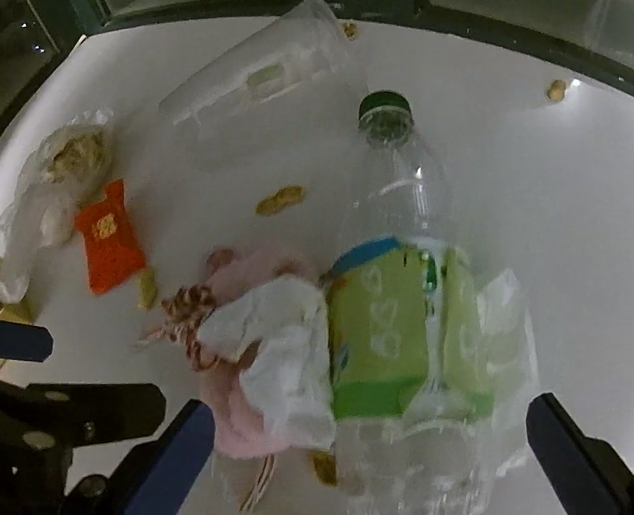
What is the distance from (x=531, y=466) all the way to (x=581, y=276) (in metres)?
0.110

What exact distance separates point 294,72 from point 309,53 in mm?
14

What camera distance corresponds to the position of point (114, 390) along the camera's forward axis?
0.348ft

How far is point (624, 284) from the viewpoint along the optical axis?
17.5cm

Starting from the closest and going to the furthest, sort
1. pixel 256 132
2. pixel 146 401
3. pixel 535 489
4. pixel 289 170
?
pixel 146 401
pixel 535 489
pixel 289 170
pixel 256 132

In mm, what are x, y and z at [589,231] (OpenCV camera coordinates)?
(164, -20, 195)

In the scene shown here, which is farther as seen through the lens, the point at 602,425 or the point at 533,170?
the point at 533,170

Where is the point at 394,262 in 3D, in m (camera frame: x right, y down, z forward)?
(0.028, 0.002, 0.141)

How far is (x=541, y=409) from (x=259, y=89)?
20.7 centimetres

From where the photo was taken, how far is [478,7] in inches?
11.19

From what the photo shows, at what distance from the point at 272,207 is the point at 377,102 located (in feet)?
0.290

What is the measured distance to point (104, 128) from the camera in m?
0.273

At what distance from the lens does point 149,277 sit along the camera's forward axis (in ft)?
0.761

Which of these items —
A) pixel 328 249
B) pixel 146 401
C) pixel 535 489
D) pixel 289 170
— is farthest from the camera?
pixel 289 170

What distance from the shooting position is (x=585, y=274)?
18.4cm

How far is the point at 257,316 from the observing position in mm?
145

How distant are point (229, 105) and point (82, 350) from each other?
0.588ft

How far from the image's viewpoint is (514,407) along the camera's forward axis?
0.468ft

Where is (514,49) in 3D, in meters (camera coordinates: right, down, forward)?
(0.168, -0.193, 0.281)

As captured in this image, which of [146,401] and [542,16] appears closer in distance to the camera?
[146,401]

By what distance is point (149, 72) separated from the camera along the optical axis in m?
0.360

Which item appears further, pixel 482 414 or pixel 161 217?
pixel 161 217

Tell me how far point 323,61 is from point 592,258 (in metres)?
0.192
